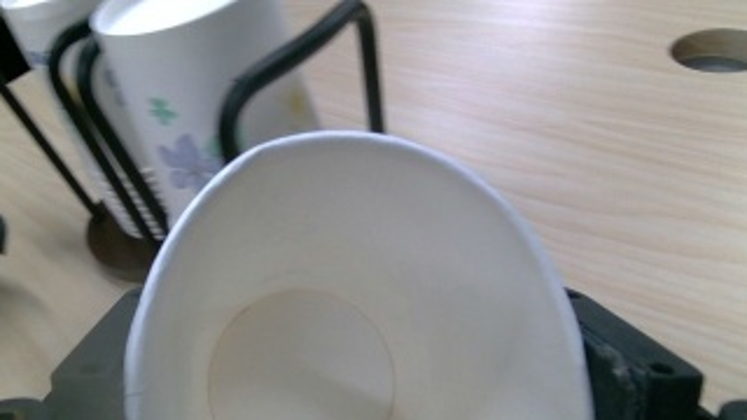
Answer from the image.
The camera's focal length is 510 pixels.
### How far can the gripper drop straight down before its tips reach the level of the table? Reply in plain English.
I'd estimate 10 cm.

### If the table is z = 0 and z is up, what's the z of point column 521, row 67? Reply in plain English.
It's 0 cm up.

